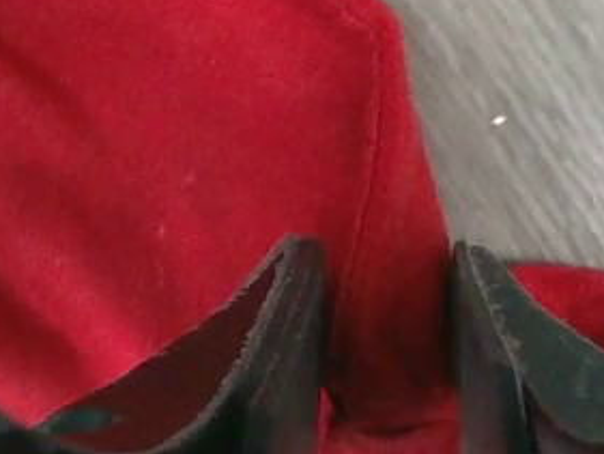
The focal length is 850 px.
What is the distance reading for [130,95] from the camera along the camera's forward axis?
5.89 inches

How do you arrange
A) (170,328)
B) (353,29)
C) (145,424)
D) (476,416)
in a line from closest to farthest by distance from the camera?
(145,424) → (476,416) → (353,29) → (170,328)

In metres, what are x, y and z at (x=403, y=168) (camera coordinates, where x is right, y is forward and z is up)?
(0.018, 0.145, 0.010)

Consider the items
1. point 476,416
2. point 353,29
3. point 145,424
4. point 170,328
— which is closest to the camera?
point 145,424

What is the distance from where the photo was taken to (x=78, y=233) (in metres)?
0.162

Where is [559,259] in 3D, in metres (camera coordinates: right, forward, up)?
(0.051, 0.162, -0.006)

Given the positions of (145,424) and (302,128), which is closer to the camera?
(145,424)

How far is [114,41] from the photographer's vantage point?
14.5 centimetres

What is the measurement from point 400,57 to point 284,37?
20 mm

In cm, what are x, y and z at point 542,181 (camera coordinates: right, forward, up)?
(4.5, 15.4, 0.8)

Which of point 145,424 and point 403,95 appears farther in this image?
point 403,95

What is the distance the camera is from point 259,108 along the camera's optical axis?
0.147m

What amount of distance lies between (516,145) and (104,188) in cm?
7.5

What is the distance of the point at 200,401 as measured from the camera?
8.0cm

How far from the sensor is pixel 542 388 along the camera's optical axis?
8.0cm

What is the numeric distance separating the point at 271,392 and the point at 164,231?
0.081 meters

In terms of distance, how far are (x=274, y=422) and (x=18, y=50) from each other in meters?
0.092

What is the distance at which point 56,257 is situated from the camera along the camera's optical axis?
0.537 ft

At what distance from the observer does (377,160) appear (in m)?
0.145

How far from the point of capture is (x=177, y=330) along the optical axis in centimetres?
16.9

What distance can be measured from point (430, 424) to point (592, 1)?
0.264 ft

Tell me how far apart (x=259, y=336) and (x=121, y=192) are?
0.224 feet

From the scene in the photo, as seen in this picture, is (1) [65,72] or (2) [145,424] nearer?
(2) [145,424]
